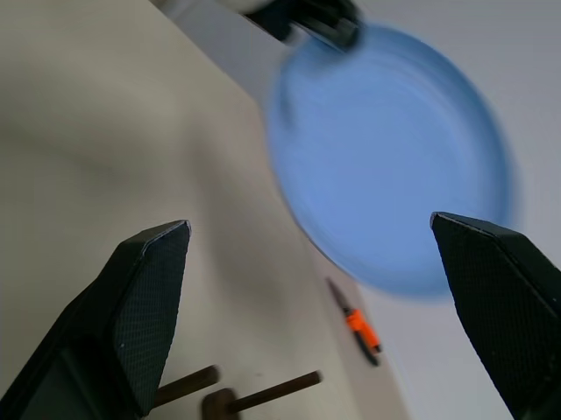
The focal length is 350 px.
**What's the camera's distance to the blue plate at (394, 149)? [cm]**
24.4 cm

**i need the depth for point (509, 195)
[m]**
0.240 m

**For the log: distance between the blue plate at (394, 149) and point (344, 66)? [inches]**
2.7 in

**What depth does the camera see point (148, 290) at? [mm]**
72 mm

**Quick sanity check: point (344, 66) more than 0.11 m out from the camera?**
Yep

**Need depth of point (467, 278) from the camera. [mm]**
84 mm

